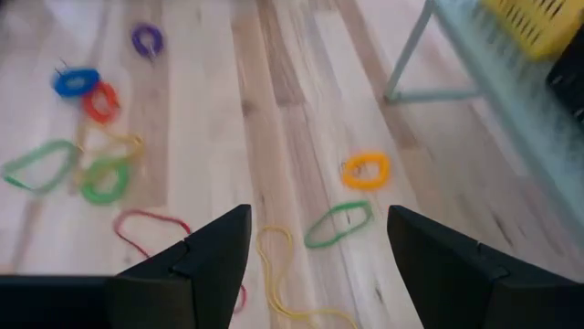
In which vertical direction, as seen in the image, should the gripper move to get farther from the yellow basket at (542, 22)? Down
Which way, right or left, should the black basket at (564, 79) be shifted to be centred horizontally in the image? Left
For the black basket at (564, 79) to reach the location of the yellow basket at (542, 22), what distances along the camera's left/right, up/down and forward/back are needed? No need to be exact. Left by 0 cm, then up by 5 cm, then forward by 1 cm
